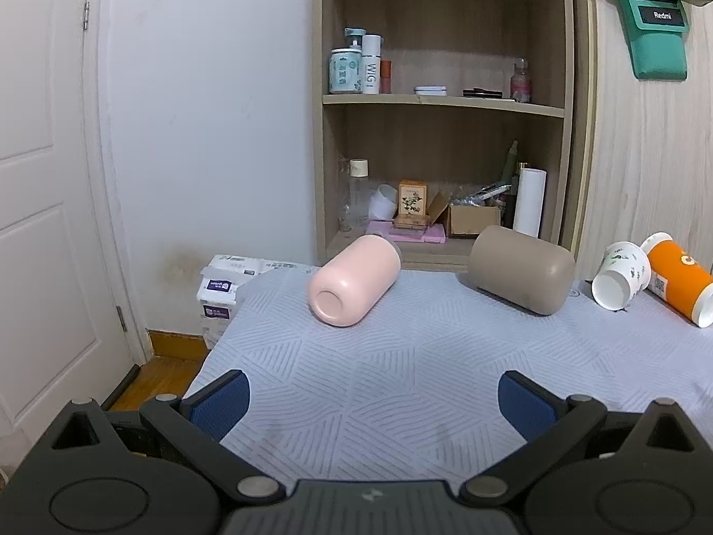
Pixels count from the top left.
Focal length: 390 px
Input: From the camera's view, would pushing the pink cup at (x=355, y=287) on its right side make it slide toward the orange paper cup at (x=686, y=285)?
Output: no
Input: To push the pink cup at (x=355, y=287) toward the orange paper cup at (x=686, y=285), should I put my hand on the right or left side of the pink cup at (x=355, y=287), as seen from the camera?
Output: left
